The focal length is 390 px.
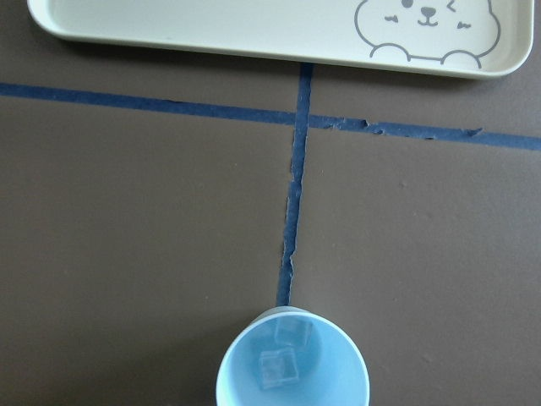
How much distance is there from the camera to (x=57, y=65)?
0.297m

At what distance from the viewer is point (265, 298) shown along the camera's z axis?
0.281 m

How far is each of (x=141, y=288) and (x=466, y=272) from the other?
0.235 meters

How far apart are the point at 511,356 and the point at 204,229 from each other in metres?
0.238

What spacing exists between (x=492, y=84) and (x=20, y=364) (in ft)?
1.322

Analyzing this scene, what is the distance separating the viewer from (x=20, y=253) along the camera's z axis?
11.15 inches

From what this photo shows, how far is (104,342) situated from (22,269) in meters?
0.080

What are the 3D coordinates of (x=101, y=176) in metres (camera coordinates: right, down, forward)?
(-0.126, -0.019, 0.289)

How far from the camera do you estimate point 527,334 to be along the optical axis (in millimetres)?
280

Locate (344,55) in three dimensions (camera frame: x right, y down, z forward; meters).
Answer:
(0.056, -0.112, 0.298)

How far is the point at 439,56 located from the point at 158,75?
0.704 ft

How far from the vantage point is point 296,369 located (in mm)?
271

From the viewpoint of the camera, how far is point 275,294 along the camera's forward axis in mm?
281

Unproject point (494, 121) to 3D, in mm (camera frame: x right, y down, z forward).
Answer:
(168, -61, 295)

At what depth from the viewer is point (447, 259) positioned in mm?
285

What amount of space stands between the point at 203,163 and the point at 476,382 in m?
0.251

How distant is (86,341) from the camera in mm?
277

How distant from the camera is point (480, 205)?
289 mm
